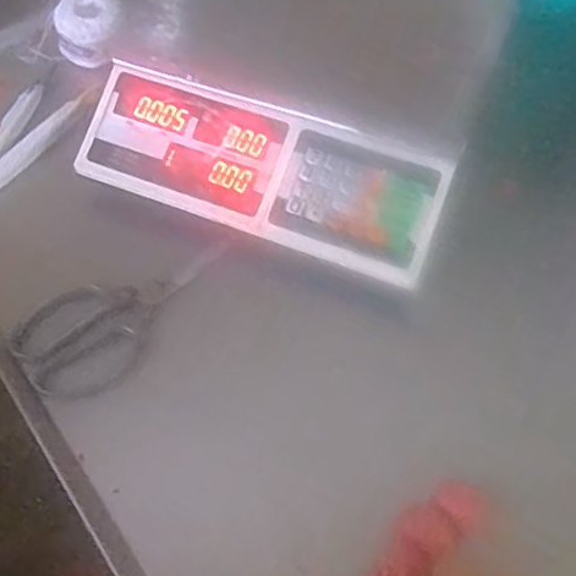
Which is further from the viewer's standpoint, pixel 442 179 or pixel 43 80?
pixel 43 80

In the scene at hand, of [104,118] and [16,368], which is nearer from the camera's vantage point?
[16,368]

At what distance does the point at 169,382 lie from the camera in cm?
56.0

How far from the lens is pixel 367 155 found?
0.586 meters

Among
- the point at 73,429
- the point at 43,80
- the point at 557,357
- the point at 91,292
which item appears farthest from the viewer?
the point at 557,357

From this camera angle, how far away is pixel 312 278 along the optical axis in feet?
1.908

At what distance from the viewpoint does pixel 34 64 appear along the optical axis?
0.711 meters

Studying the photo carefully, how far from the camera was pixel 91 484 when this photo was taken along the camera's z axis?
515 millimetres

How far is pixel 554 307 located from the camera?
33.33 inches

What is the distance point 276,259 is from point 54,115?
0.932 feet

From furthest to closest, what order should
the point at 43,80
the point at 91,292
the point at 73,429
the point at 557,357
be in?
the point at 557,357 → the point at 43,80 → the point at 91,292 → the point at 73,429

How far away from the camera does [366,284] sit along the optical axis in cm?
57.8

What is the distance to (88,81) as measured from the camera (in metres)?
0.705

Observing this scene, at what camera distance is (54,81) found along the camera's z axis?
2.315 feet

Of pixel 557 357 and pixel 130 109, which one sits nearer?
pixel 130 109

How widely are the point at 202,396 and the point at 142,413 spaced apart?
4.8cm

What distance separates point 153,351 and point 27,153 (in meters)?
0.248

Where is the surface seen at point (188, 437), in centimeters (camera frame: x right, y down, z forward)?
(-7.6, 11.4, 54.1)

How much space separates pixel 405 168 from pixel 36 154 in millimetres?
352

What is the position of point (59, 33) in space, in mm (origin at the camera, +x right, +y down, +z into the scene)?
(-234, -261, 703)

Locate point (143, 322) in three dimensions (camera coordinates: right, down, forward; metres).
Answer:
(-0.120, 0.028, 0.582)

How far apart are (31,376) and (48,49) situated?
360 mm

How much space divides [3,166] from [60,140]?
6.0 cm
